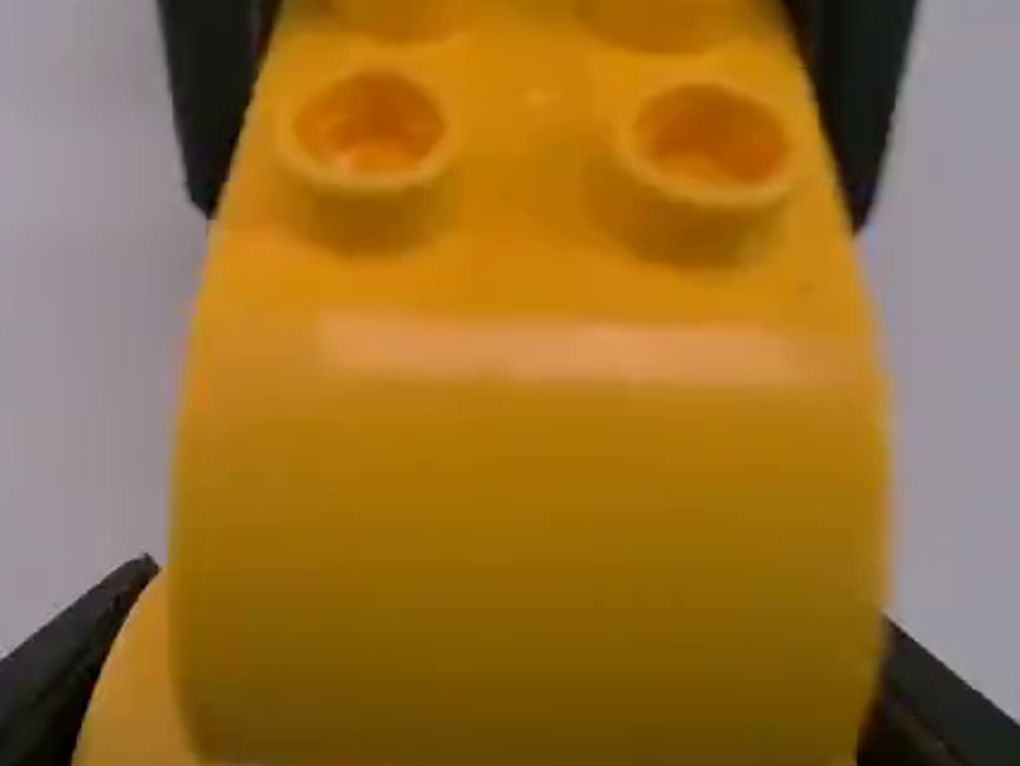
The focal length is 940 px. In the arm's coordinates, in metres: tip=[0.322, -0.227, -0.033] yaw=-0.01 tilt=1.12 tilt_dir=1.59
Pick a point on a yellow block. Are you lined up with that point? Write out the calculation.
Yellow block: at (549, 606)
Spot straight below the gripper: (461, 606)
Gap right in the image: about 0.007 m
Gap up in the image: about -0.015 m
Image right, in the arm's axes = (cos(yaw), sin(yaw)) = (cos(-0.01), sin(-0.01)) = (1.000, -0.010)
Image up, in the arm's axes = (-sin(yaw), cos(yaw)) = (0.010, 1.000)
Move = gap right * image right + gap up * image up = 0.007 * (1.000, -0.010) + (-0.015) * (0.010, 1.000) = (0.007, -0.015) m
Goal = tip + move = (0.322, -0.227) + (0.007, -0.015) = (0.329, -0.242) m
Length of the move = sqrt(0.007^2 + (-0.015)^2) = 0.017 m
Lined up (within 0.02 m)? 0.017 < 0.02, so yes
